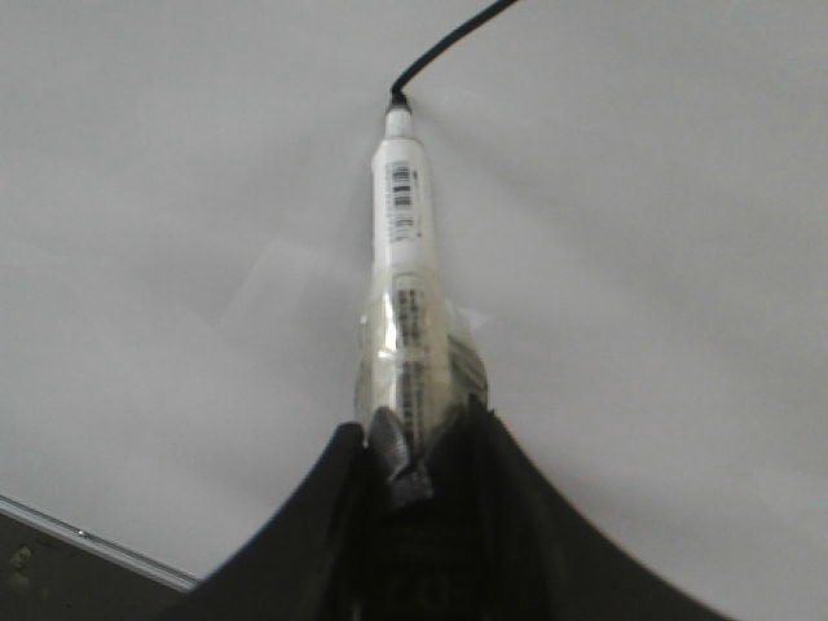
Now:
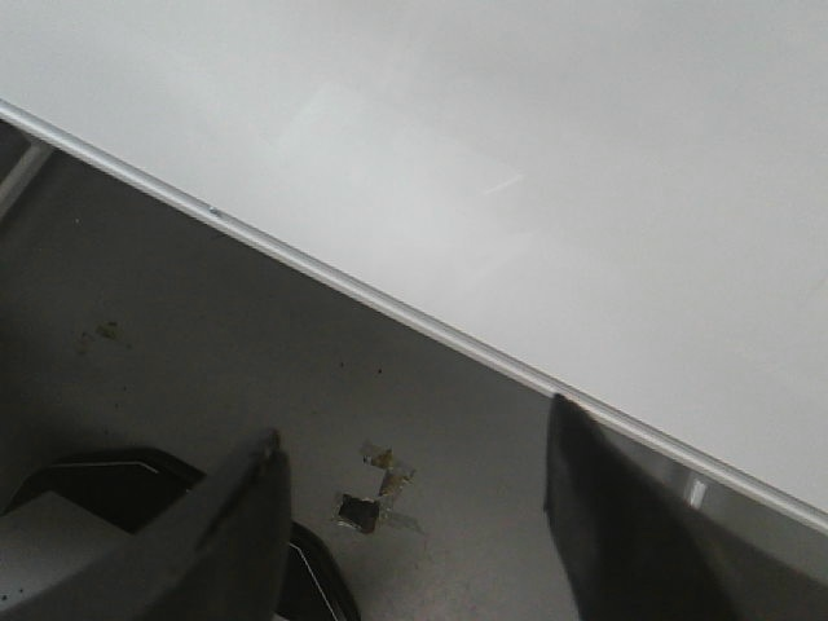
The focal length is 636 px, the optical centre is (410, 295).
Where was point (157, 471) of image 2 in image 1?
out of view
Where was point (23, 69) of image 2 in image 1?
out of view
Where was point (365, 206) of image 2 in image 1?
hidden
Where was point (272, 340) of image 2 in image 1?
hidden
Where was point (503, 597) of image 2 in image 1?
out of view
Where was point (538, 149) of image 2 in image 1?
hidden
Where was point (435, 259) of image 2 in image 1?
hidden
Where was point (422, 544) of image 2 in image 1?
out of view
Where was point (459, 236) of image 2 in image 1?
hidden
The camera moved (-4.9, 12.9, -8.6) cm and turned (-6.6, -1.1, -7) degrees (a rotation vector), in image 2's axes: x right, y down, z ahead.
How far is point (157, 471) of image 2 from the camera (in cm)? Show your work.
Match in image 1: out of view, so can't triangulate
Depth ≈ 94.6 cm
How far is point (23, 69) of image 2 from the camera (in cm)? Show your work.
Match in image 1: out of view, so can't triangulate
Depth ≈ 44.5 cm
